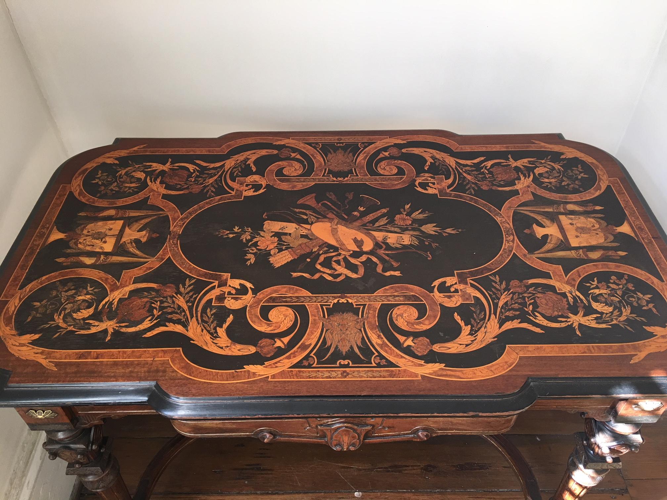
Camera-to-carved rosette range?
Maybe 1.46 metres.
Camera-to-pixel column 176, row 382 range?
Maybe 1.41 metres.
Camera-to-carved drawer front range?
Maybe 1.45 metres.
